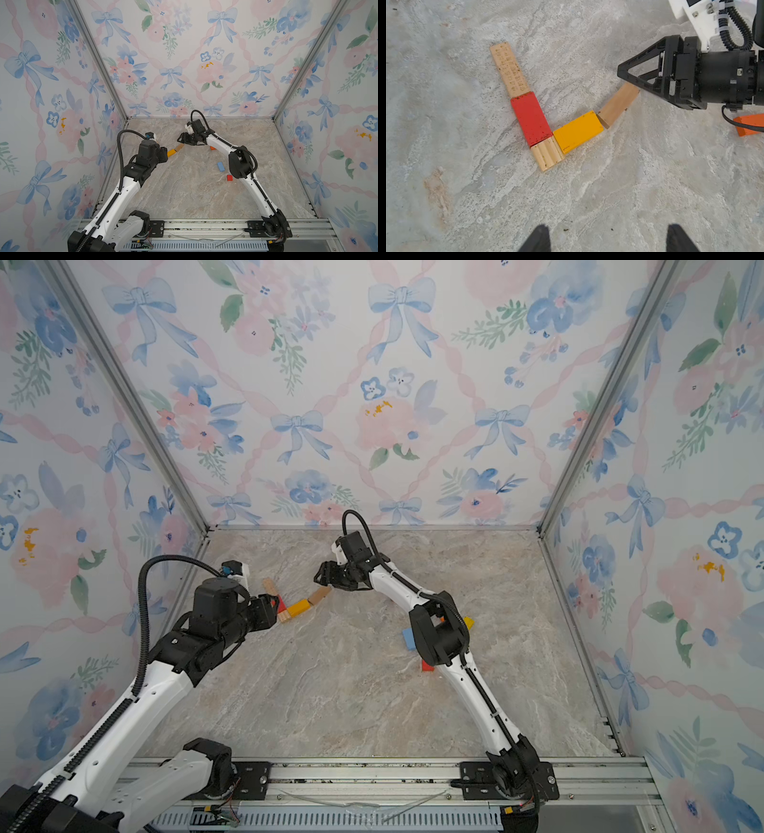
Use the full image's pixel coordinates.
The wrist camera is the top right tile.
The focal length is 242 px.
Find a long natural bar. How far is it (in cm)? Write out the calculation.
Location: (510, 68)
Edges: (498, 44), (521, 95)
Size in pixels = sqrt((521 - 498)**2 + (95 - 44)**2) = 56 px
True size ~ 7.4 cm
Distance from the camera = focal length * true size / size in pixels = 242 * 7.4 / 56 = 32.0 cm
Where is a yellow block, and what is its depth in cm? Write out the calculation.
Location: (578, 131)
Edges: (558, 143), (599, 120)
Size in pixels = sqrt((599 - 558)**2 + (143 - 120)**2) = 47 px
True size ~ 5.8 cm
Distance from the camera = focal length * true size / size in pixels = 242 * 5.8 / 47 = 29.9 cm
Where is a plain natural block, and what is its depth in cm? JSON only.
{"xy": [619, 105], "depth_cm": 33.8}
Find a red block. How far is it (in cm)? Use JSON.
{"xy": [531, 119], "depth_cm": 29.1}
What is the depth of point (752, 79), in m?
0.249
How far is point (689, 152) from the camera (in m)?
0.358
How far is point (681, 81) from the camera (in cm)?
26.3
